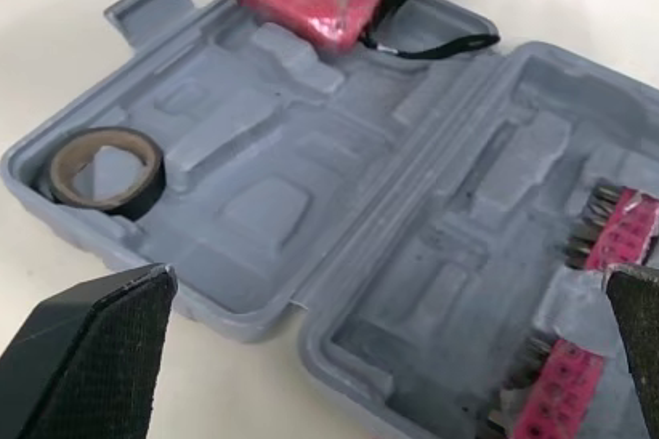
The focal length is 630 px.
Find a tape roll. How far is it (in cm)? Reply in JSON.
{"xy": [79, 149], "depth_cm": 23.9}
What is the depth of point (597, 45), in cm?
32.8
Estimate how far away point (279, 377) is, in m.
0.196
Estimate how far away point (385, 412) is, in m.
0.176
